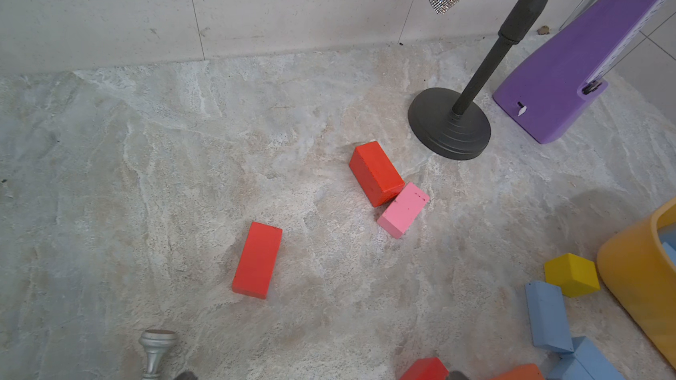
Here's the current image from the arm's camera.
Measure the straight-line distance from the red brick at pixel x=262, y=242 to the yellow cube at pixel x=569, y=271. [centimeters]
29.4 cm

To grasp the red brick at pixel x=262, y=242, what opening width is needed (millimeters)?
29 mm

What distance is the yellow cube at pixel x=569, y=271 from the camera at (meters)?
0.260 m

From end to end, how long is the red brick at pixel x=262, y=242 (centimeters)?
5.8 cm

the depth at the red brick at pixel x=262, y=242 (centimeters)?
23.4 cm

